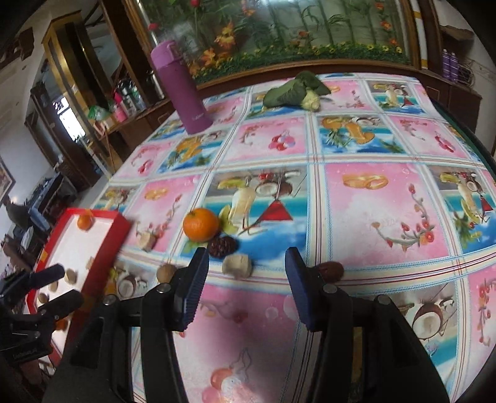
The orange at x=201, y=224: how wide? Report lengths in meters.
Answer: 0.035
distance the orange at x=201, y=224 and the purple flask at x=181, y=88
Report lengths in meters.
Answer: 0.314
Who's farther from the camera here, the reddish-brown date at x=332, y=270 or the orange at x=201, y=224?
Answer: orange
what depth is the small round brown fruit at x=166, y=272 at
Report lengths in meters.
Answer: 0.157
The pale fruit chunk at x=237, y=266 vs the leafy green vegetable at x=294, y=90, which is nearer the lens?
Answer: pale fruit chunk
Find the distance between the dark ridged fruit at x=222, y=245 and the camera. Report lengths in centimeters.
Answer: 16.7
